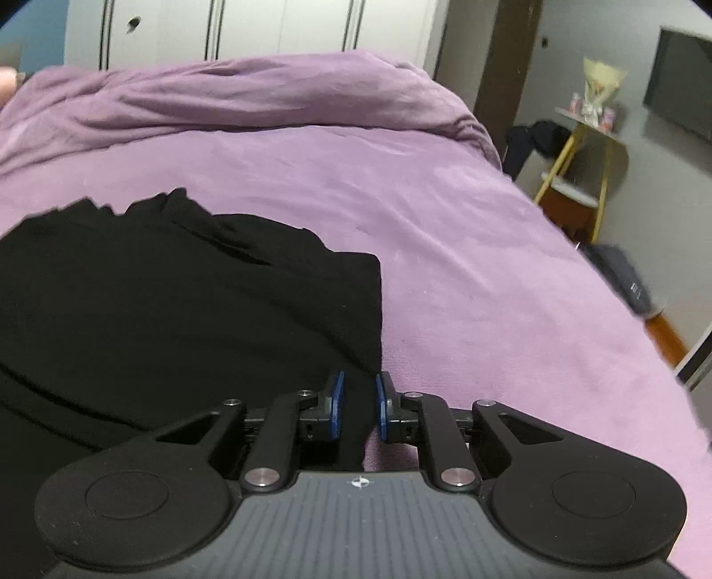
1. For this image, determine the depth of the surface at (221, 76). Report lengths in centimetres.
53
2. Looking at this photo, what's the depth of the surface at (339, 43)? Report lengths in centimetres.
143
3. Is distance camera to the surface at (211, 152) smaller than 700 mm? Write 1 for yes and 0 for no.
1
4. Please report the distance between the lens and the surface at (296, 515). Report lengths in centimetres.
5
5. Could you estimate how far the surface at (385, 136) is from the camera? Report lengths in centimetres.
58
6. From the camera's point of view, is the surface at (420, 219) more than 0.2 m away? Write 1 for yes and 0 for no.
1
